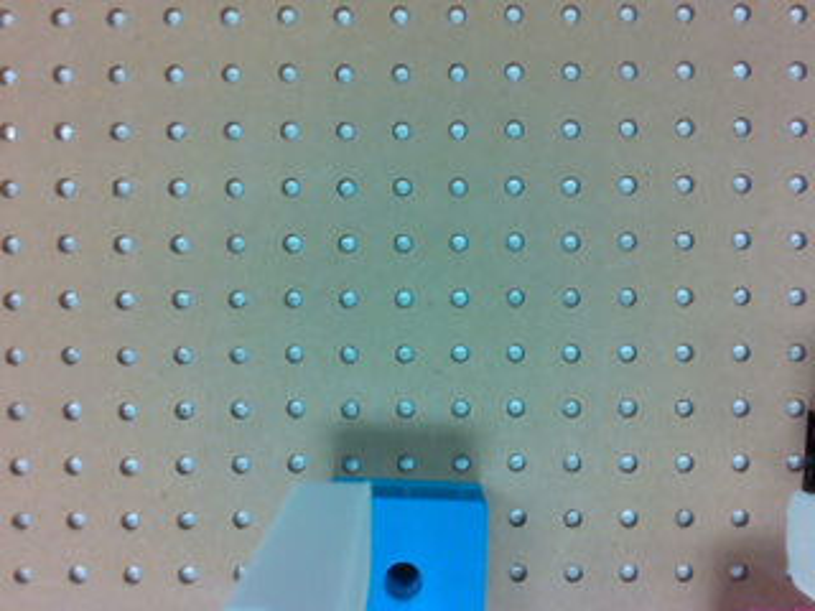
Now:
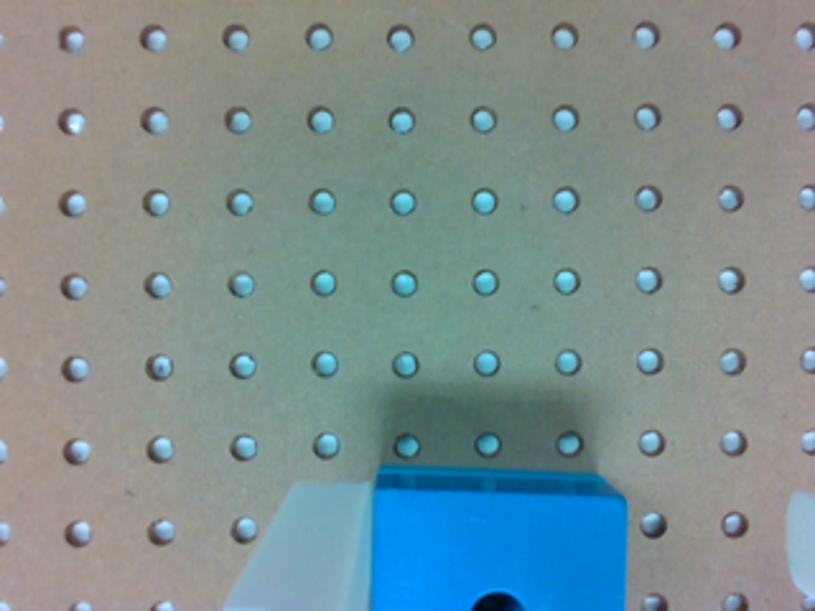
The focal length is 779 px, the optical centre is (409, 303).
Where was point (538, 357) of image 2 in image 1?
[440, 405]
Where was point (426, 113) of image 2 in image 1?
[364, 239]
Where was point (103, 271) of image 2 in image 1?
[146, 345]
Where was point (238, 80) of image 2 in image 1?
[236, 216]
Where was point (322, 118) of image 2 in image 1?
[294, 241]
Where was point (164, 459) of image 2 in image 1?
[187, 472]
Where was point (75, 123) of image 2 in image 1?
[126, 246]
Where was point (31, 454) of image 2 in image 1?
[99, 468]
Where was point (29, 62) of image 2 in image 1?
[95, 204]
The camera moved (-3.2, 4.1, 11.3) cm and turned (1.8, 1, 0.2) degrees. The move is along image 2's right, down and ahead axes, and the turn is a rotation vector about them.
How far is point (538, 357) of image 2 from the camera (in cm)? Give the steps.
Match in image 1: (440, 405)
Lens distortion: small
With the camera's turn undone = (440, 405) rotated by (-1.8, -1, -0.2) degrees = (427, 430)
Shift in x = 427 - 538 = -111 px
Pixels from centre = 427 - 409 = 18 px
Depth = (focal length · move right - pixels from centre · move ahead) / shift = (779 · (-3.2) - 18 · 11.3) / (-111) = (-2492.8 - 203.4) / (-111) = -2696.2 / (-111) = 24.3 cm
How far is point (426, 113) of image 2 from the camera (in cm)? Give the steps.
Match in image 1: (364, 239)
Lens distortion: small
With the camera's turn undone = (364, 239) rotated by (-1.8, -1, -0.2) degrees = (350, 264)
Shift in y = 264 - 113 = 151 px
Pixels from centre = 264 - 303 = -39 px
Depth = (focal length · move down - pixels from centre · move ahead) / shift = (779 · 4.1 - (-39) · 11.3) / 151 = (3193.9 - (-440.7)) / 151 = 3634.6 / 151 = 24.1 cm
